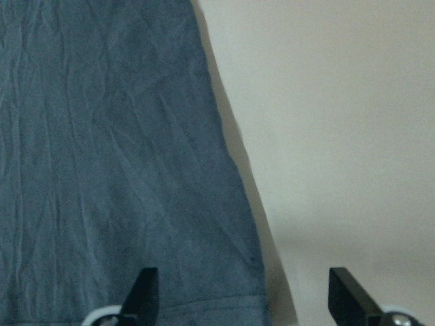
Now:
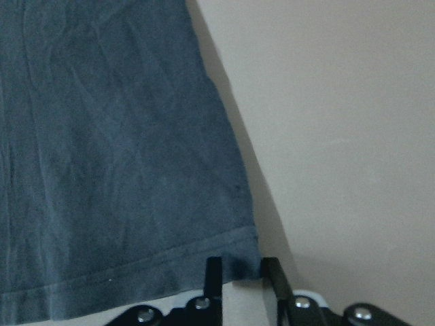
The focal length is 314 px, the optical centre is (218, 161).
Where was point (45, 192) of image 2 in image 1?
[88, 241]
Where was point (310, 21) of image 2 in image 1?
[321, 115]
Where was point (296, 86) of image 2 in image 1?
[306, 174]
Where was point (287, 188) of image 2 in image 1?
[295, 263]
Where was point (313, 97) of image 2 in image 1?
[320, 185]
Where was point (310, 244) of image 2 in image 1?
[312, 313]
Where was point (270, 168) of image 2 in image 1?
[280, 244]
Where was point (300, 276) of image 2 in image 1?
out of view
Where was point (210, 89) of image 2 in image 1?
[231, 167]
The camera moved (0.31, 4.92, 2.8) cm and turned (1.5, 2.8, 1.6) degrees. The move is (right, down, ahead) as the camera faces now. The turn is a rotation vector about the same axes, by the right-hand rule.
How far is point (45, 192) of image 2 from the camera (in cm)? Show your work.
In image 1: (88, 241)
Lens distortion: small
With the camera's turn undone = (88, 241) rotated by (-1.5, -2.8, -1.6) degrees = (71, 256)
Parallax in y = 256 − 192 = 64 px
Pixels from centre = 256 − 161 = 95 px
Depth = (focal length × move down − pixels from centre × move ahead) / parallax = (314 × 4.92 − 95 × 2.8) / 64 = (1544.88 − 266) / 64 = 1278.88 / 64 = 20.0 cm
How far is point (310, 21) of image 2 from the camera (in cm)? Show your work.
In image 1: (321, 115)
Lens distortion: small
With the camera's turn undone = (321, 115) rotated by (-1.5, -2.8, -1.6) degrees = (303, 121)
Parallax in y = 121 − 21 = 100 px
Pixels from centre = 121 − 161 = -40 px
Depth = (focal length × move down − pixels from centre × move ahead) / parallax = (314 × 4.92 − (-40) × 2.8) / 100 = (1544.88 − (-112)) / 100 = 1656.88 / 100 = 16.6 cm
